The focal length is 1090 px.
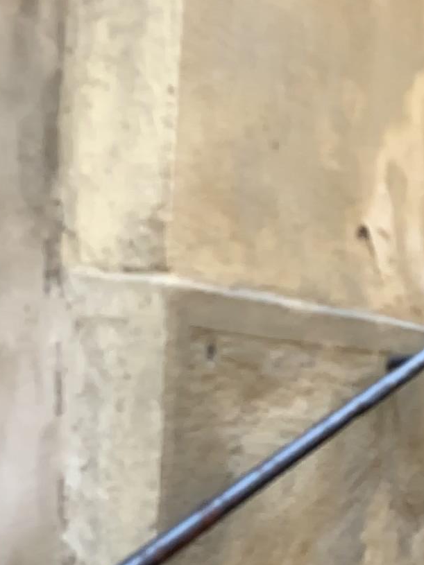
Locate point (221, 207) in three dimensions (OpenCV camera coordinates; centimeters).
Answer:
(1, -10, 146)

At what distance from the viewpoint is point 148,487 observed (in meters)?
1.29

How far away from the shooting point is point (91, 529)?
131cm

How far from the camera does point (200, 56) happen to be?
4.70 feet

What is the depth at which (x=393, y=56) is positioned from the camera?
2013mm

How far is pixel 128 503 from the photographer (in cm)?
129

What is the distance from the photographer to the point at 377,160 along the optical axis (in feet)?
6.33

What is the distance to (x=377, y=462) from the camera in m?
1.86

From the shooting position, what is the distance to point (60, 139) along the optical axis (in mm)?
1418

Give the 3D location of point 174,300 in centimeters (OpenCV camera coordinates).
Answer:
(-5, 2, 133)

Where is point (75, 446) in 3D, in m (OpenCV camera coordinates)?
(-0.17, 0.20, 1.33)

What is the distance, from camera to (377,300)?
1.91m
